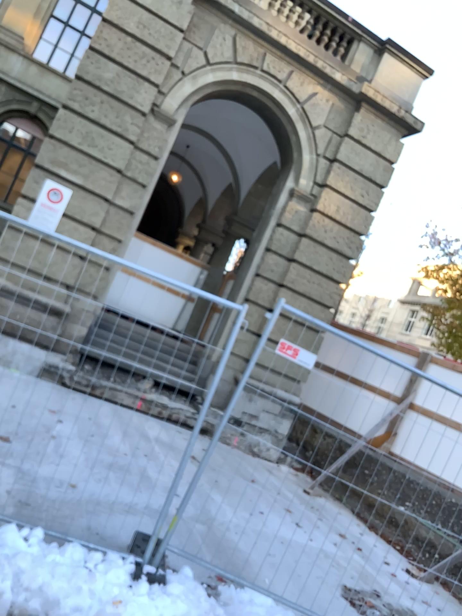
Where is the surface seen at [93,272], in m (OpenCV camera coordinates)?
(-0.88, -0.19, 3.34)

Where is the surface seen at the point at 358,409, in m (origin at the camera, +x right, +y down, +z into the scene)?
(0.88, 0.74, 3.55)

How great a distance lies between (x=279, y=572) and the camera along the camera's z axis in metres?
4.17

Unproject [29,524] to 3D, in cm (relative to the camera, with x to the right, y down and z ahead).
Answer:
(-147, 163, 379)

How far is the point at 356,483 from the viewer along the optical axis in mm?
3525

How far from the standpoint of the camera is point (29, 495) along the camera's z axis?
158 inches

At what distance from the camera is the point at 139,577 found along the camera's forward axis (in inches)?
129

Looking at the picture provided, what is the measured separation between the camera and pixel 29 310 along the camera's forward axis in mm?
3309

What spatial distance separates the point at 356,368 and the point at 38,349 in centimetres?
212

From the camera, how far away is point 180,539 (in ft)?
13.8

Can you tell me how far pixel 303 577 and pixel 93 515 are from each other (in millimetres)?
1709

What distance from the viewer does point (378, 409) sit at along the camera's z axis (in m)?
3.53

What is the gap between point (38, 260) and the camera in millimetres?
3303

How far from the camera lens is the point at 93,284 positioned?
3.35 metres
